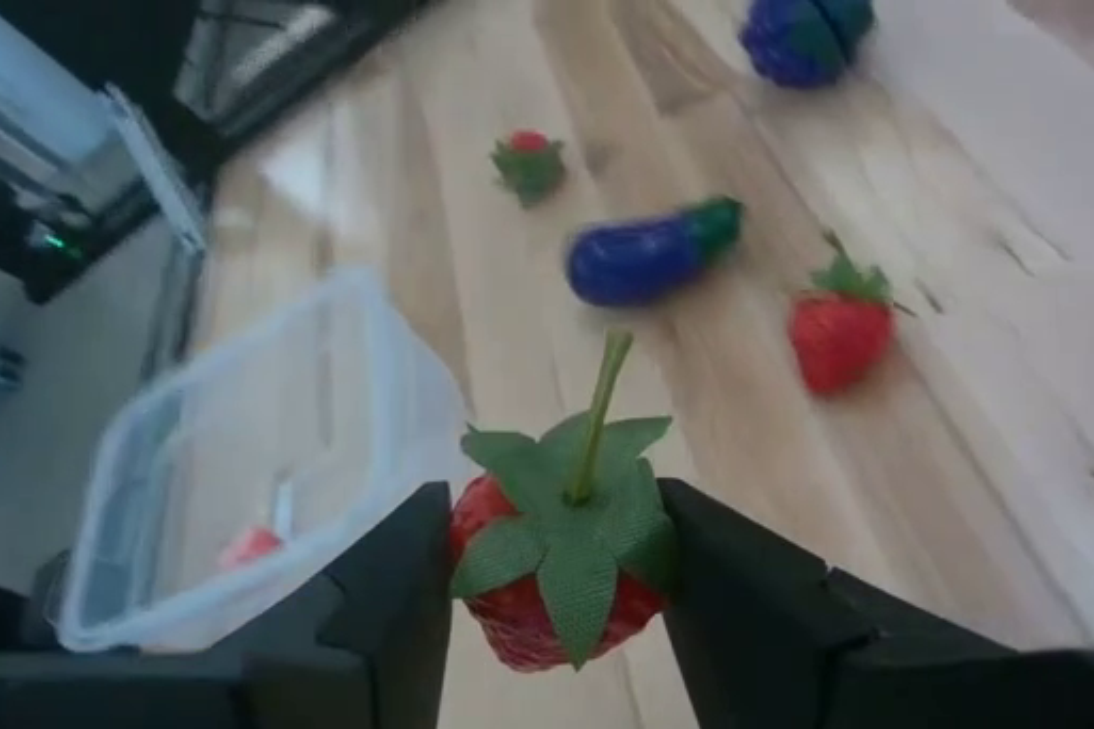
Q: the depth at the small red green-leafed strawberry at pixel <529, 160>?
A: 34.9 centimetres
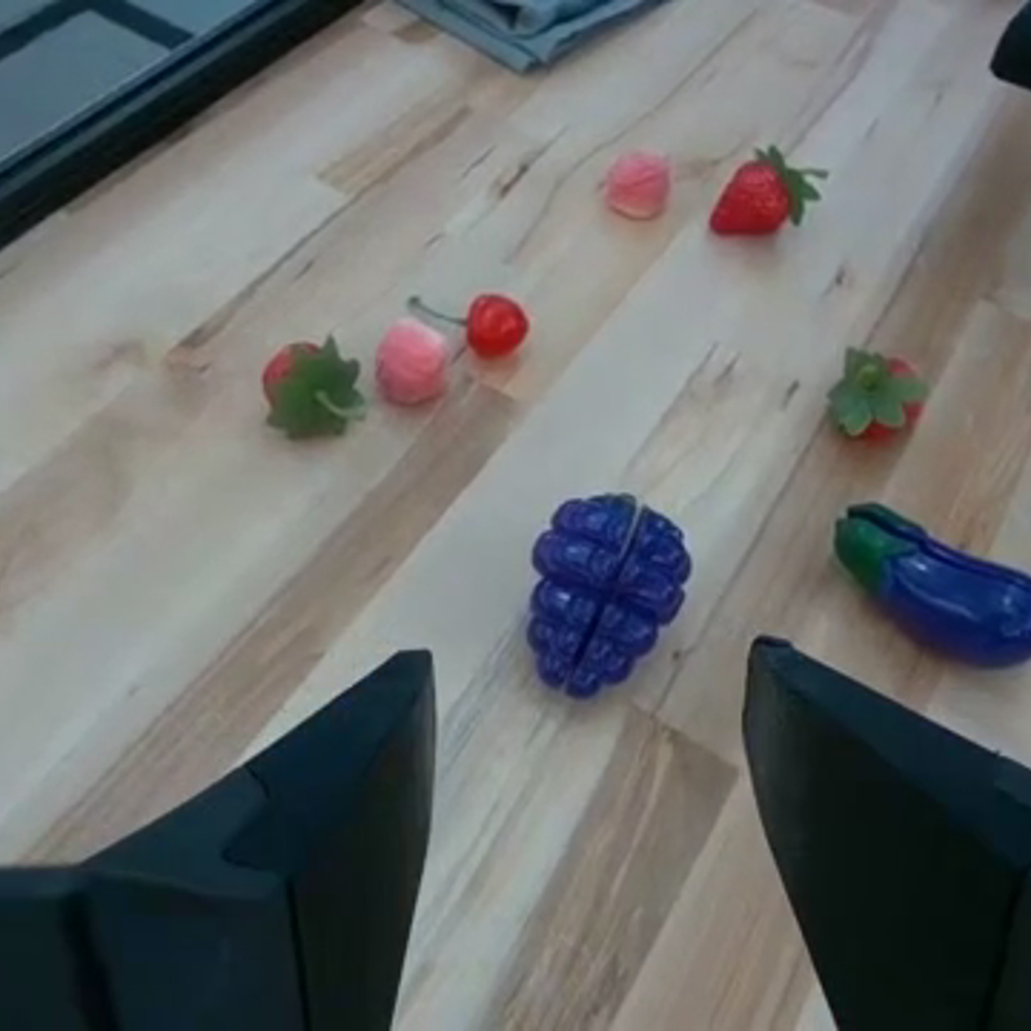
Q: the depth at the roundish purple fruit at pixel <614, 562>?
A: 27.9 centimetres
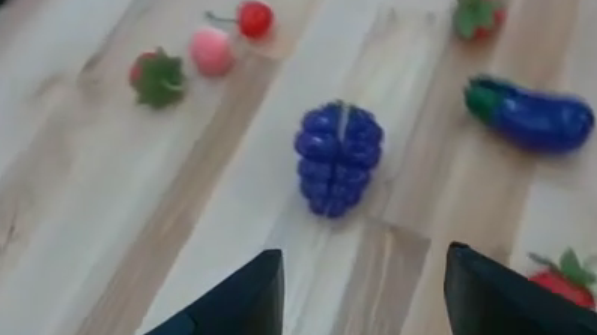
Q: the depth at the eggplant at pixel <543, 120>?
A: 27.7 centimetres
